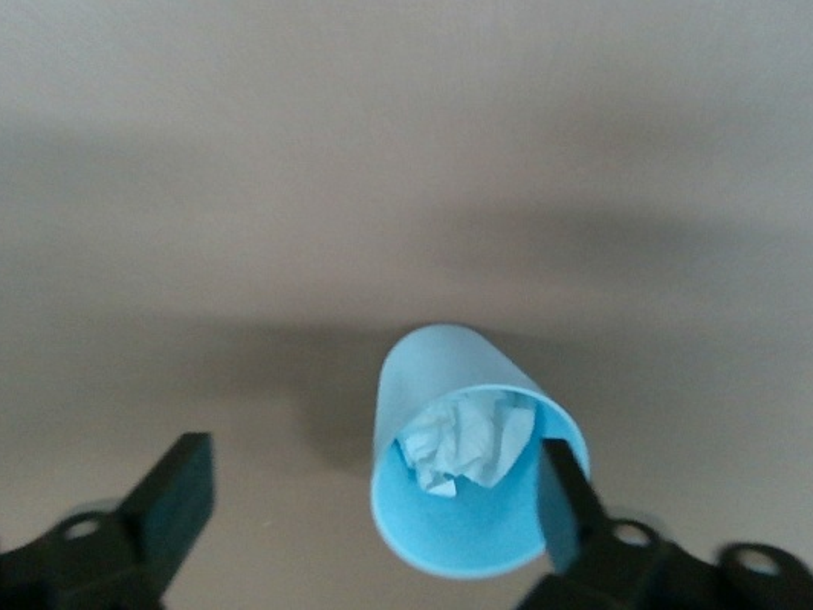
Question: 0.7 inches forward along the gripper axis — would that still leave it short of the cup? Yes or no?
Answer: yes

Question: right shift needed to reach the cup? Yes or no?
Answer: yes

